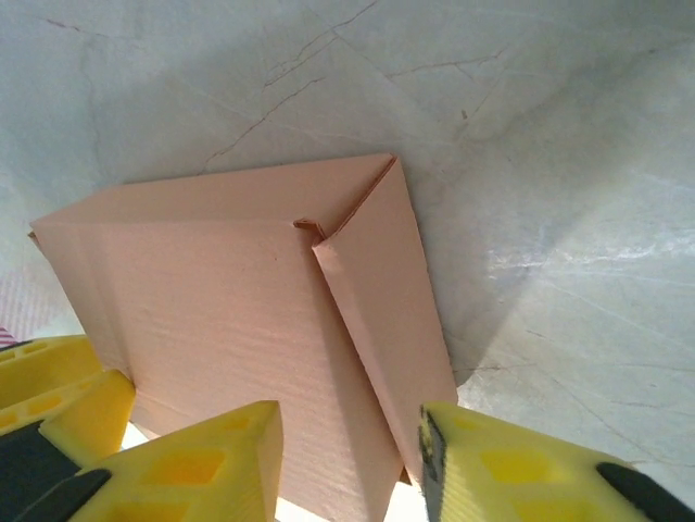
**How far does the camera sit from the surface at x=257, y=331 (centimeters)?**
11.0

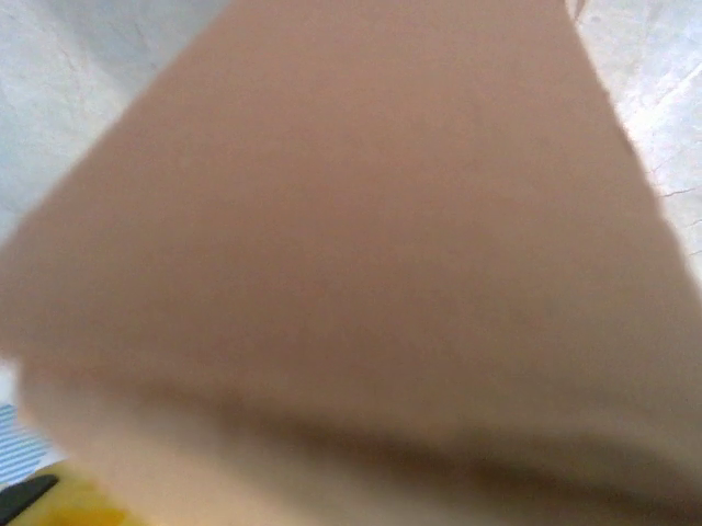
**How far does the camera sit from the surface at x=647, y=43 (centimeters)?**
9.0

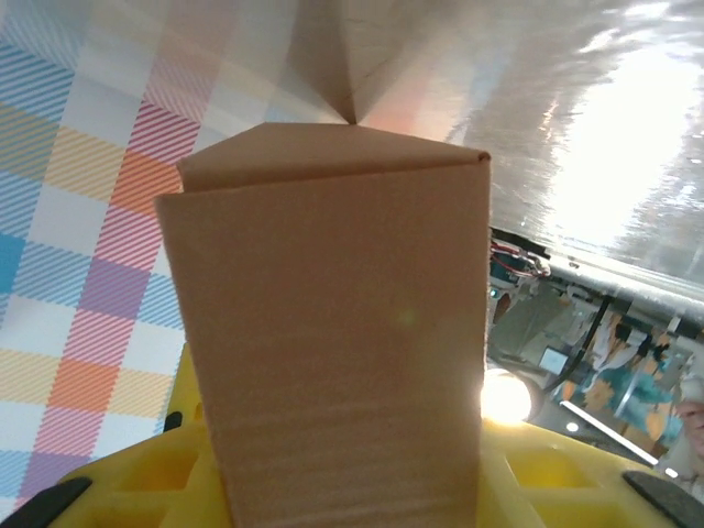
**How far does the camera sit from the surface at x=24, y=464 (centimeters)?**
71.2

